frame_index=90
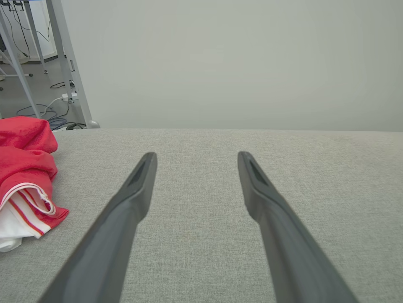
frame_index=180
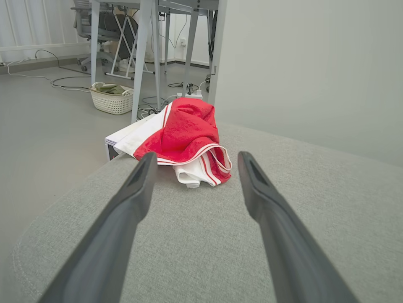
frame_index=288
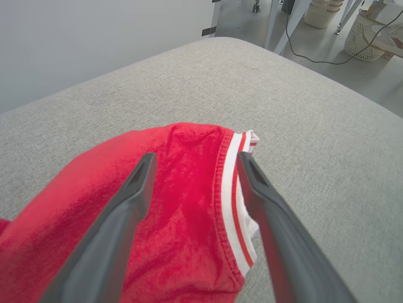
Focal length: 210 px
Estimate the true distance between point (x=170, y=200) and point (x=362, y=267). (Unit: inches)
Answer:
About 7.3 inches
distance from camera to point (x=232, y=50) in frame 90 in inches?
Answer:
About 22.4 inches
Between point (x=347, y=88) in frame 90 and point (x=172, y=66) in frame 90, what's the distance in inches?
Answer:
About 20.9 inches
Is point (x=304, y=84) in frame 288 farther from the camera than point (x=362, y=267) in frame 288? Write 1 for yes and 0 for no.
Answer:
1
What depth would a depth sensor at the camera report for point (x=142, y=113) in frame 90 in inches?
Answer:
About 27.3 inches
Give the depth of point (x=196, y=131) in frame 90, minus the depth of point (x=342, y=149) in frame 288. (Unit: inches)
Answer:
6.5 inches
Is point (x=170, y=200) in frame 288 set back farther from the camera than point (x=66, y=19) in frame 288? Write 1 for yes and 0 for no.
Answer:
0
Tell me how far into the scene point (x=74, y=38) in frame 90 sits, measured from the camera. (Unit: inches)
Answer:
About 21.9 inches
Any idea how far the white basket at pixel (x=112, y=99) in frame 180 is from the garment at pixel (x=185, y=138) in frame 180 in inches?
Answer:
About 46.1 inches
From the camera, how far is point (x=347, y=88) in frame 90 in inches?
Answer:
About 24.5 inches
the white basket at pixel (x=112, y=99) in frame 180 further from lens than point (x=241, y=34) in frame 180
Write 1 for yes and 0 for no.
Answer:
1
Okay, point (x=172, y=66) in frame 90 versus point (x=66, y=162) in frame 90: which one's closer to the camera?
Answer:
Point (x=66, y=162) in frame 90
